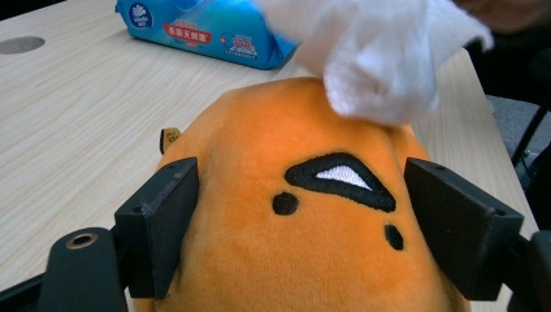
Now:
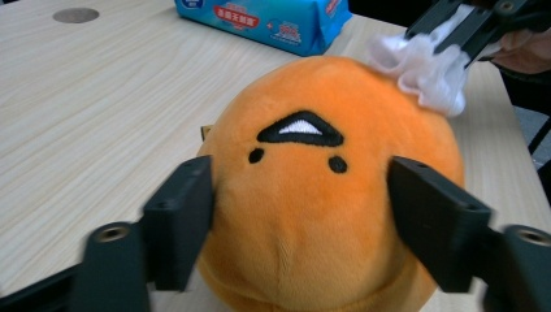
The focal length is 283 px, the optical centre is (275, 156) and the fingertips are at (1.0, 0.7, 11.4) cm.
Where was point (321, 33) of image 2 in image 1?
[277, 43]
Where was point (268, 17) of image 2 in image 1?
[219, 31]
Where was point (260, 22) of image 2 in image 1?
[213, 37]
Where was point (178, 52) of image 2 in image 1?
[125, 76]
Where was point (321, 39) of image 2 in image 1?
[278, 50]
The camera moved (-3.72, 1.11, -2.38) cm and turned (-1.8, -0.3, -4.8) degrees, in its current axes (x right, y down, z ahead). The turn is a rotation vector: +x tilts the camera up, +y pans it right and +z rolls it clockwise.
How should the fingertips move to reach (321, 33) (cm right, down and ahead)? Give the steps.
In image 1: (277, 43)
Lens distortion: small
With the camera's turn undone = (277, 43) rotated by (1.8, 0.3, 4.8) degrees = (288, 33)
Shift in x = 288 - 321 = -33 px
Pixels from centre = 288 - 275 = 13 px
Depth = (focal length * move right - pixels from centre * move ahead) / shift = (283 * (-3.72) - 13 * (-2.38)) / (-33) = (-1052.76 - (-30.94)) / (-33) = -1021.82 / (-33) = 31.0 cm
Right of the camera = (x - centre x) * depth / focal length = (321 - 275) * 31.0 / 283 = 5.0 cm
Down from the camera = (y - centre y) * depth / focal length = (33 - 156) * 31.0 / 283 = -13.5 cm
From the fingertips = (right, down, depth) - fingertips = (5.0, -13.5, 31.0) - (1.0, 0.7, 11.4) = (4.0, -14.2, 19.6) cm
Would closing now pinch that exact spot? no
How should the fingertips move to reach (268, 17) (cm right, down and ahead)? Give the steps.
In image 1: (219, 31)
Lens distortion: small
With the camera's turn undone = (219, 31) rotated by (1.8, 0.3, 4.8) degrees = (231, 16)
Shift in x = 231 - 268 = -37 px
Pixels from centre = 231 - 275 = -44 px
Depth = (focal length * move right - pixels from centre * move ahead) / shift = (283 * (-3.72) - (-44) * (-2.38)) / (-37) = (-1052.76 - 104.72) / (-37) = -1157.48 / (-37) = 31.3 cm
Right of the camera = (x - centre x) * depth / focal length = (268 - 275) * 31.3 / 283 = -0.8 cm
Down from the camera = (y - centre y) * depth / focal length = (17 - 156) * 31.3 / 283 = -15.4 cm
From the fingertips = (right, down, depth) - fingertips = (-0.8, -15.4, 31.3) - (1.0, 0.7, 11.4) = (-1.8, -16.1, 19.9) cm
Would closing now pinch that exact spot? no
